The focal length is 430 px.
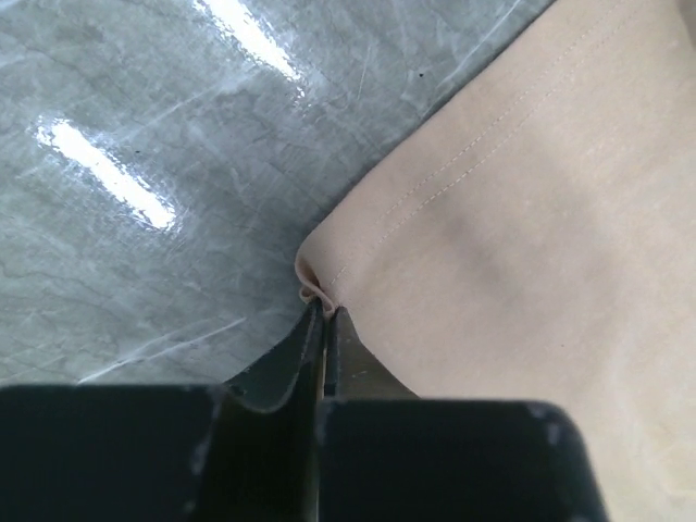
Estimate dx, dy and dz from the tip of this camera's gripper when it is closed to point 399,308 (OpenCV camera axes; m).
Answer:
(0.026, -0.001, 0.010)

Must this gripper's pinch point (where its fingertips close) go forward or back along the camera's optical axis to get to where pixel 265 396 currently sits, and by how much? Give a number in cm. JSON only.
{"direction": "back", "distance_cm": 7.7}

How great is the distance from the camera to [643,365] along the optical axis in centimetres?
20.2

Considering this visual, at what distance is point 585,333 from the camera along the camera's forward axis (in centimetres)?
18.5

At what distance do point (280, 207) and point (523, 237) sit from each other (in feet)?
0.301

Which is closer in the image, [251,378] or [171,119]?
[251,378]

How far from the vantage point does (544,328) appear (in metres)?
0.179

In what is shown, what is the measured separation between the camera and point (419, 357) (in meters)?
0.169

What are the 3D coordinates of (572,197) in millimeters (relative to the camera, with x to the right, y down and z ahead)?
(85, -25, 159)

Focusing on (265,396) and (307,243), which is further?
(307,243)

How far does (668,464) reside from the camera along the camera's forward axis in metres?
0.231

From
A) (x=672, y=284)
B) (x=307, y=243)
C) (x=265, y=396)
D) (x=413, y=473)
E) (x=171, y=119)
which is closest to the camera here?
(x=413, y=473)

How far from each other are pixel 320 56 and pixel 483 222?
8.0 cm

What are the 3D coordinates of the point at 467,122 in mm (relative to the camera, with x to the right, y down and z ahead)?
(40, -47, 142)

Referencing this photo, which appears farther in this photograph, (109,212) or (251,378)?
(109,212)

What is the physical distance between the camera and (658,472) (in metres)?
0.231

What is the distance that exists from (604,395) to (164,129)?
21.7 cm

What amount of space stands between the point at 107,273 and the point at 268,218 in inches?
2.09

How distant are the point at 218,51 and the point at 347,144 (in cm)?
4.6

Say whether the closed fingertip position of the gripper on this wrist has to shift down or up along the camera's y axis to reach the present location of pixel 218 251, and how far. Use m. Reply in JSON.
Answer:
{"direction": "up", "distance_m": 0.022}

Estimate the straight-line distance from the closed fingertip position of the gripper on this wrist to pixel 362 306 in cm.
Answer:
1.4

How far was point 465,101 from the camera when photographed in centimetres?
14.0

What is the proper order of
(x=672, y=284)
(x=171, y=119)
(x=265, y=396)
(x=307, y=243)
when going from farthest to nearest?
(x=672, y=284), (x=307, y=243), (x=171, y=119), (x=265, y=396)

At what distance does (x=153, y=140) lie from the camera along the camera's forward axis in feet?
0.405

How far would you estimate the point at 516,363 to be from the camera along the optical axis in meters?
0.182

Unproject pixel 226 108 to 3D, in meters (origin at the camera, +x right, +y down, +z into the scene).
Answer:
(-0.035, -0.046, 0.125)

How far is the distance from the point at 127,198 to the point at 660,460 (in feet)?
0.939
